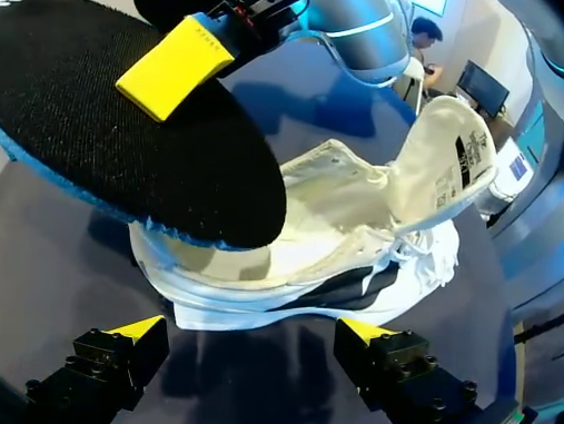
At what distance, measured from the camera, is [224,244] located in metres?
0.07

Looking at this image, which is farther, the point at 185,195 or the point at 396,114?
the point at 396,114

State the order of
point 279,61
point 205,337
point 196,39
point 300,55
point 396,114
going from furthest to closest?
1. point 300,55
2. point 279,61
3. point 396,114
4. point 205,337
5. point 196,39

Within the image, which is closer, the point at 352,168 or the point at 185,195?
the point at 185,195

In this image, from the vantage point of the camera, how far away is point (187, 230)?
0.06 m

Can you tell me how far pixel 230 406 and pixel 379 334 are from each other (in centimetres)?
13.4

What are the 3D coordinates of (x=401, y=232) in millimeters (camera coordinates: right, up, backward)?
(65, -10, -116)

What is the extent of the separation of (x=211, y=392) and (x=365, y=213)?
0.598 feet

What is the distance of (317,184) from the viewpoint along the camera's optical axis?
15.4cm

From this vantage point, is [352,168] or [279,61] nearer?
[352,168]

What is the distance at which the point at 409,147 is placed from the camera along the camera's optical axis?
128 mm

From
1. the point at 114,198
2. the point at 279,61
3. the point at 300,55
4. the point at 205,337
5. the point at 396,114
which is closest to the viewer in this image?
the point at 114,198

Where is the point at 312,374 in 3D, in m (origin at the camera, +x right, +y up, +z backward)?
(0.029, -0.130, -0.157)

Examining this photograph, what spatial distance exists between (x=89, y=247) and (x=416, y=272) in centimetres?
31.1

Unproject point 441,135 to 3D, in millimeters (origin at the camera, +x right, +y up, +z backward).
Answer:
(92, 45, -107)

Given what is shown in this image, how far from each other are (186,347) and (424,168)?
215 millimetres

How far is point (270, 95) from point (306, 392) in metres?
0.44

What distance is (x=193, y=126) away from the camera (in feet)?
0.24

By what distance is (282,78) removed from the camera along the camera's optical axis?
459mm

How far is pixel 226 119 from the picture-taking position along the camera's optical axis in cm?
9.0

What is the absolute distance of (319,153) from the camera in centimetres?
13.3

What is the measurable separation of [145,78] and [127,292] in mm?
189

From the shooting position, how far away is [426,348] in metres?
0.06
